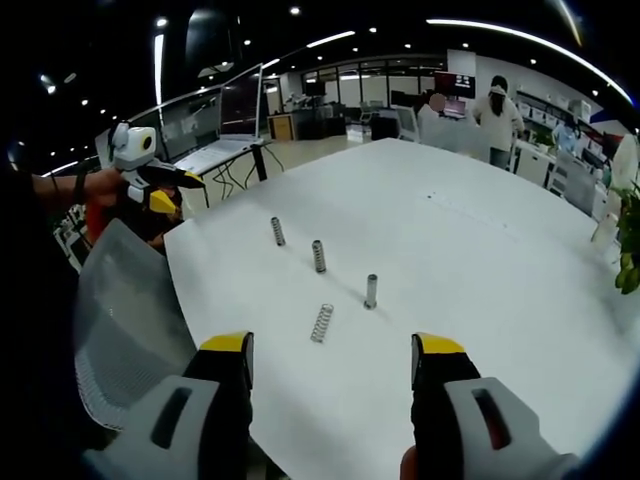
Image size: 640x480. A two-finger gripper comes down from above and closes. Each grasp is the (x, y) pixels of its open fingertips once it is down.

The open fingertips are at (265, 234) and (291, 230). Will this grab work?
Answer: Yes

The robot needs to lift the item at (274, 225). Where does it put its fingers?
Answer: [[267, 235], [289, 231]]

